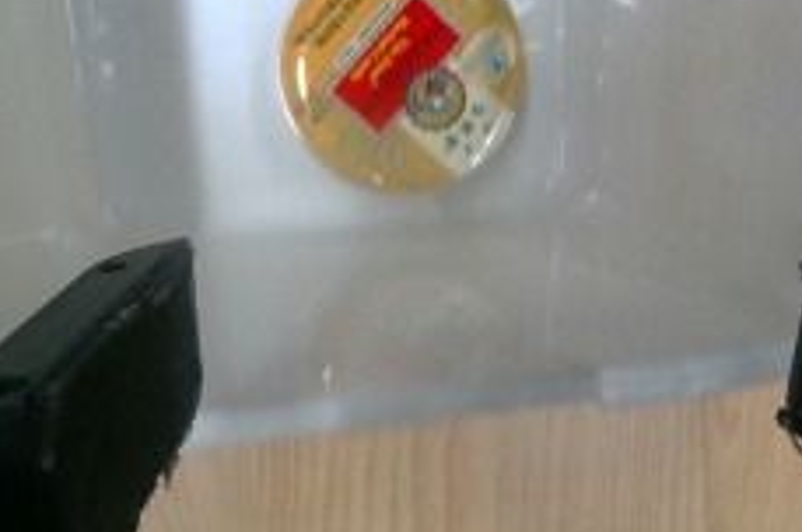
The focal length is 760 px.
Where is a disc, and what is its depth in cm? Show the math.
Position in the image: (404, 64)
Edge pixels: (281, 68), (523, 68)
Apparent span = 523 - 281 = 242 px
True span ≈ 7.0 cm
Depth = focal length · true span / apparent span = 760 · 7.0 / 242 = 22.0 cm
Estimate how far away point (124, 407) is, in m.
0.078
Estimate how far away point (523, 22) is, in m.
0.244
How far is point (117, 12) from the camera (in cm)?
22.4
